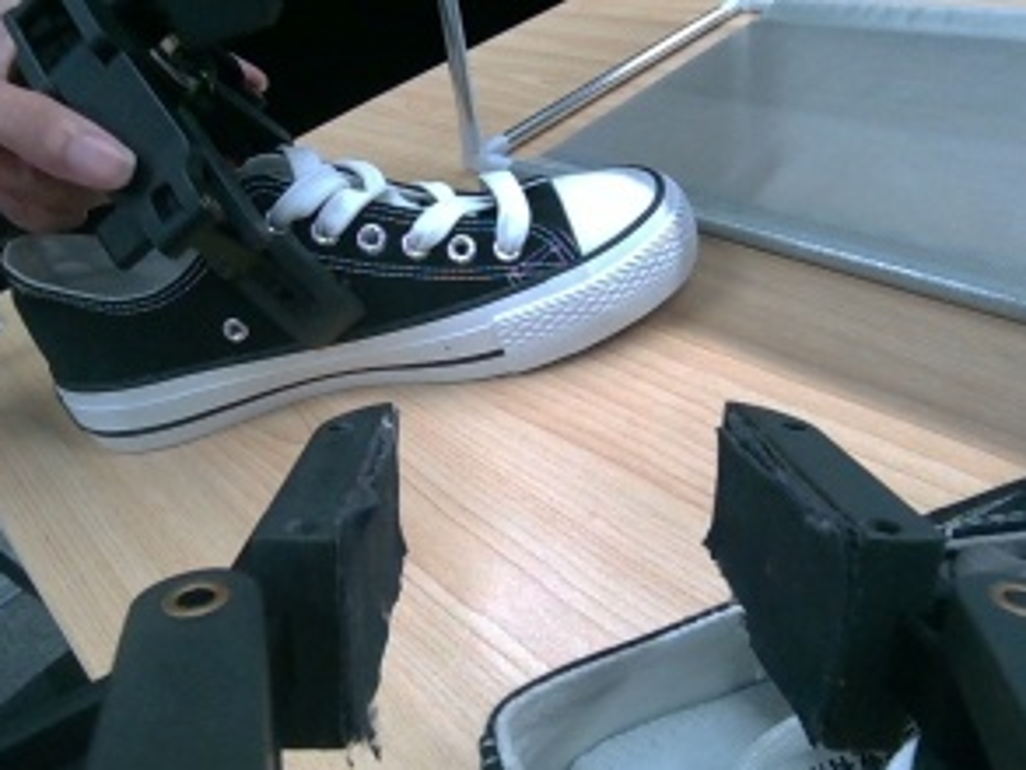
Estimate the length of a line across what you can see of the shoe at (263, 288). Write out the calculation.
Actual span ~ 23.9 cm
Edge pixels: (32, 337), (683, 200)
Apparent span = sqrt((683 - 32)**2 + (337 - 200)**2) = 665 px
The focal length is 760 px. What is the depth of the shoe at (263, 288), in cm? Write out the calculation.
Distance = focal length * actual span / apparent span = 760 * 23.9 / 665 = 27.3 cm
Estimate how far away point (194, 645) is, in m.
0.061
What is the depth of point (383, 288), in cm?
26.7
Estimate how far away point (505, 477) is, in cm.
25.0
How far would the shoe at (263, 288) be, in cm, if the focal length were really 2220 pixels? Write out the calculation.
Distance = focal length * actual span / apparent span = 2220 * 23.9 / 665 = 79.8 cm
